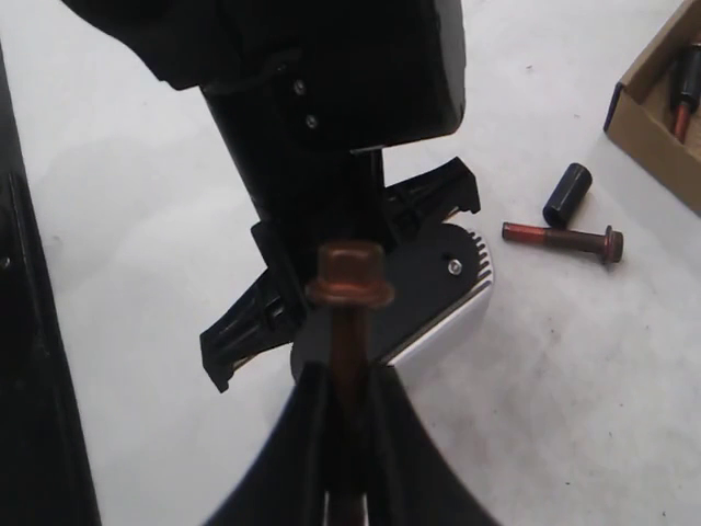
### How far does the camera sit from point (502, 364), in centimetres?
Roughly 29.9 centimetres

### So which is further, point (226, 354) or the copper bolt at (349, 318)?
Point (226, 354)

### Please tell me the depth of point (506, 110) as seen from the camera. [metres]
Roughly 0.364 metres

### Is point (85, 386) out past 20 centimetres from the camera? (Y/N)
Y

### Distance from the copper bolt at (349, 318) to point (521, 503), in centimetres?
Roughly 21.8 centimetres

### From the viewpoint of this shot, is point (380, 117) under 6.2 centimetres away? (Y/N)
N

